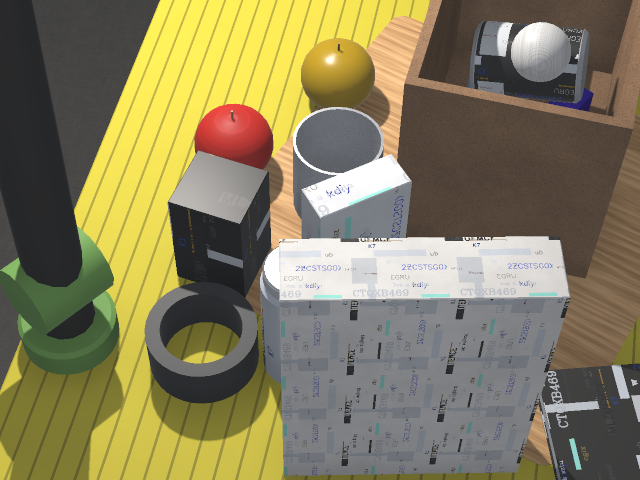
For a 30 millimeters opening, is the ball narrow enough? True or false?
False.
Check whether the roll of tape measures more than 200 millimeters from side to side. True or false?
False.
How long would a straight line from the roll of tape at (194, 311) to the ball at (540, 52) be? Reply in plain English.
About 407 millimeters apart.
